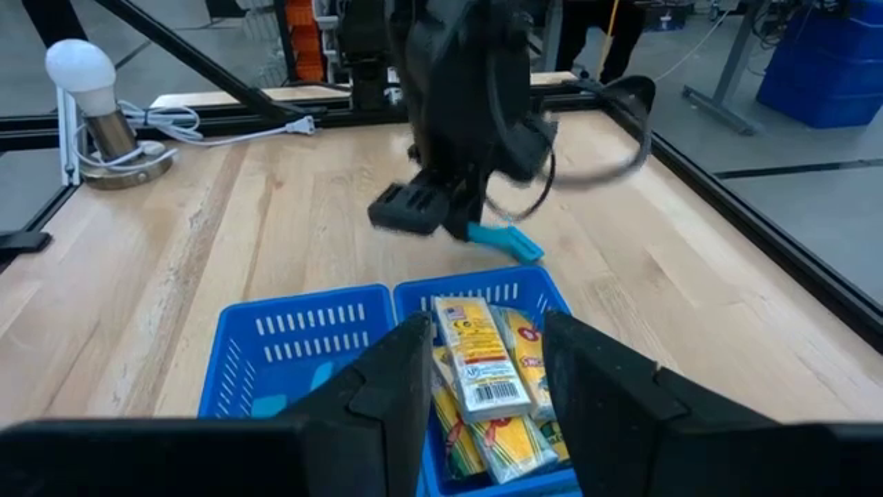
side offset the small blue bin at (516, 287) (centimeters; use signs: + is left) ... -4.5
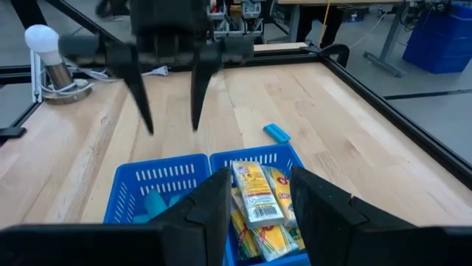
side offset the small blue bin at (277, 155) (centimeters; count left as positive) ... -4.6
